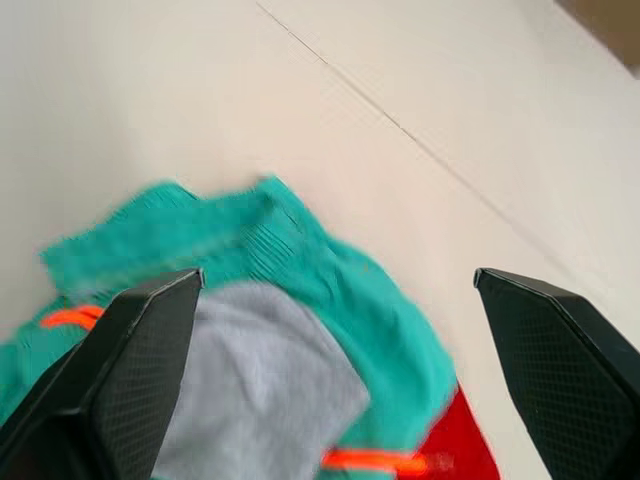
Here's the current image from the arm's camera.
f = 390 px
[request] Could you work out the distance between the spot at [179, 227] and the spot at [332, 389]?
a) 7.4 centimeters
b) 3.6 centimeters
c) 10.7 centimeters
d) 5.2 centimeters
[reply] c
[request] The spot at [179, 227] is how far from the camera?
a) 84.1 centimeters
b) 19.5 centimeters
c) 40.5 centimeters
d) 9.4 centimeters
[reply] b
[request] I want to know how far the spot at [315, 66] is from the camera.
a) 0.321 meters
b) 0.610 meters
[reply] a
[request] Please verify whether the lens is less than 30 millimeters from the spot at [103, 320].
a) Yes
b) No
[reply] b
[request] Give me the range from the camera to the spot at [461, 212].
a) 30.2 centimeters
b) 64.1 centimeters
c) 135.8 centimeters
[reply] a
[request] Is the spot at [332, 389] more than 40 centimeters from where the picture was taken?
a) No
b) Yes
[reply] a
